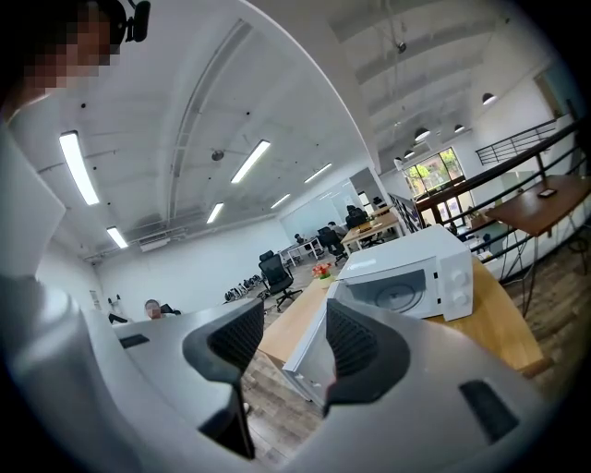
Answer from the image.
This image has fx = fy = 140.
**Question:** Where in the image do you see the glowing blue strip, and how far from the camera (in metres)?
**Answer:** not visible

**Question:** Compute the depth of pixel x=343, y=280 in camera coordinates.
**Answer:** 0.50 meters

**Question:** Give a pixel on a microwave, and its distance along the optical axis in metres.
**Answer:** x=411, y=275, 0.52 meters

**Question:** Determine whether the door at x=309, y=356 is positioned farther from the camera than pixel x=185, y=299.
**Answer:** nope

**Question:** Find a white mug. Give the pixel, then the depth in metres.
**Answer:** not in this picture

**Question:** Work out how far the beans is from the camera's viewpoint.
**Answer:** not found

